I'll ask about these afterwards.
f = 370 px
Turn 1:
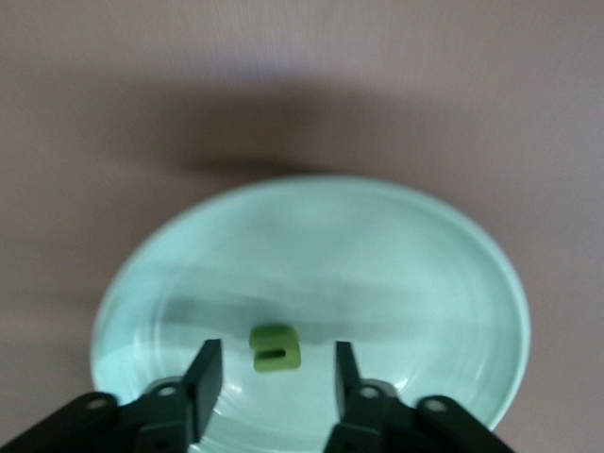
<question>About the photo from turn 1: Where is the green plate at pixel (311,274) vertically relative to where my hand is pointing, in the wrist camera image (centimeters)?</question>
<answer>up 3.6</answer>
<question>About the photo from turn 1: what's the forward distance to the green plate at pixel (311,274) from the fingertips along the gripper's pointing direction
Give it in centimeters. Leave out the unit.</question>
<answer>1.5</answer>
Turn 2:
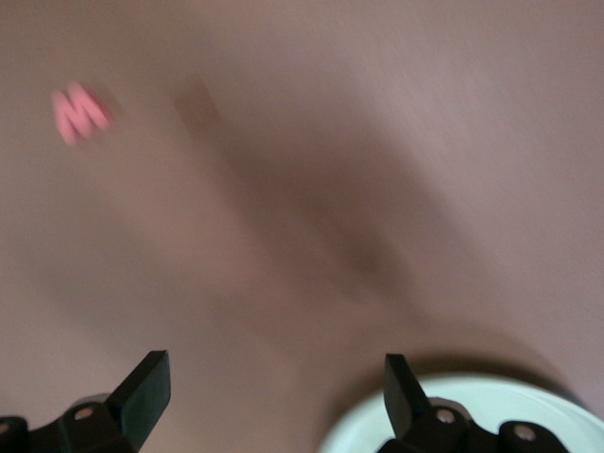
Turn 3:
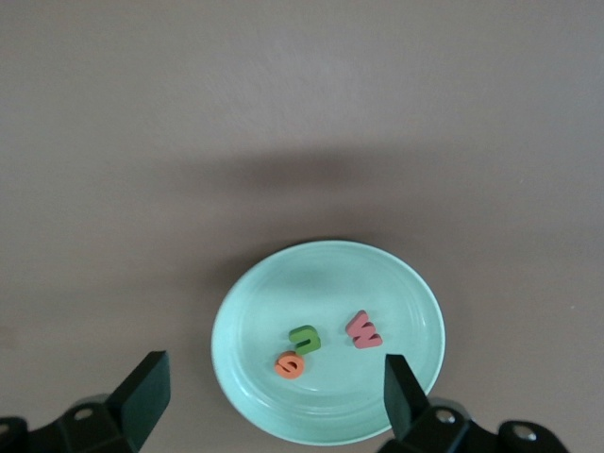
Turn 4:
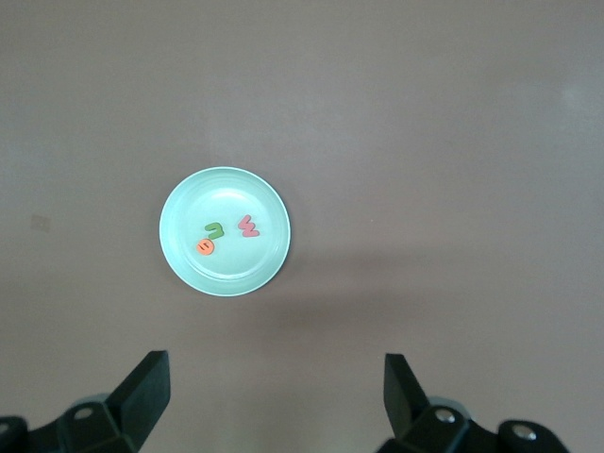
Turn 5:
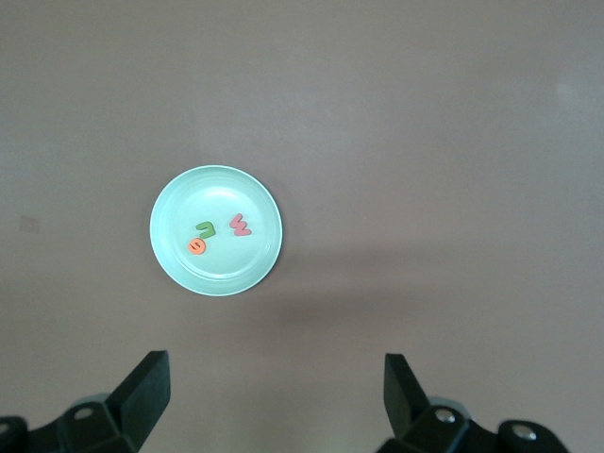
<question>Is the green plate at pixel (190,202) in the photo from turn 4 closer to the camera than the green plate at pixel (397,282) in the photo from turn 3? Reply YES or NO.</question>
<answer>NO</answer>
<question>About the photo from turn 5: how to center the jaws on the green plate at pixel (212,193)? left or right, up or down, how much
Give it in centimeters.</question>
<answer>left 12.6 and up 6.5</answer>
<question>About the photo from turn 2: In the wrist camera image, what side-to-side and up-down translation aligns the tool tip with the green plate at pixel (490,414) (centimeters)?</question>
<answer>right 13.0 and down 6.7</answer>
